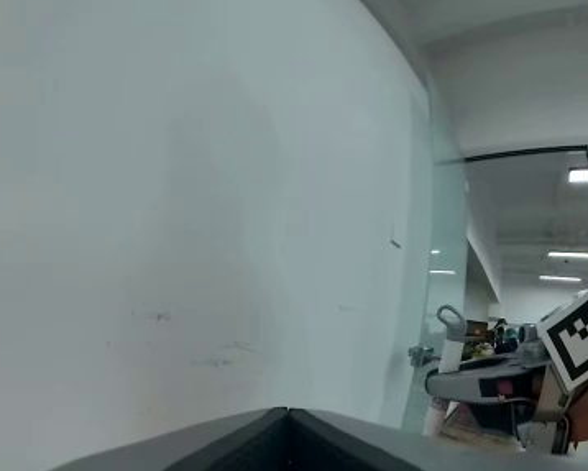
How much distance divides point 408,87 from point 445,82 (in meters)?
0.96

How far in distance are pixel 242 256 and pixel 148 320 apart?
21.2 cm

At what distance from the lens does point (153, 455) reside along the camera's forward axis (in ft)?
0.16

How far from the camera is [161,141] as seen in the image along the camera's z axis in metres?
0.40

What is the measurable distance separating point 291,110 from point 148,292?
53.6 centimetres

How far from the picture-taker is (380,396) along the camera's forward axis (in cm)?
81.4

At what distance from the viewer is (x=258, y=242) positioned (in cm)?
51.7

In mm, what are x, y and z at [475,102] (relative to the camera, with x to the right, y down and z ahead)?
(1365, -1081, 1629)

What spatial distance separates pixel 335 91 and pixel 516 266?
23.802ft

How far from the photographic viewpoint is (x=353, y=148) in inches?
31.32

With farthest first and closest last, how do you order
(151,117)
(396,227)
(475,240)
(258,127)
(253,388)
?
1. (475,240)
2. (396,227)
3. (258,127)
4. (253,388)
5. (151,117)

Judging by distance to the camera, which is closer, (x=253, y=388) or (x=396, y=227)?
(x=253, y=388)

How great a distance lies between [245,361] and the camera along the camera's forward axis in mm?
458

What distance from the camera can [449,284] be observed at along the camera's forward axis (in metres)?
1.16

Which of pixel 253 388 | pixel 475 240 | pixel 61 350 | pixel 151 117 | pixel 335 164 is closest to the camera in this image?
pixel 61 350

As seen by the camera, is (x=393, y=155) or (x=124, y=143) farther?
(x=393, y=155)

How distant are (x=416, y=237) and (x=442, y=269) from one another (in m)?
0.22

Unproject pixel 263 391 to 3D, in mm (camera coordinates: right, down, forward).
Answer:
(-68, 344, 477)

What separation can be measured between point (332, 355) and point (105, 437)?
0.57m

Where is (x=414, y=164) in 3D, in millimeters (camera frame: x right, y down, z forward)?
(575, -356, 1150)

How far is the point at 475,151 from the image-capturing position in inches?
63.67

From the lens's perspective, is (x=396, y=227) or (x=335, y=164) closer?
(x=335, y=164)

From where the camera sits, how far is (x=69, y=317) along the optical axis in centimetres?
27.3
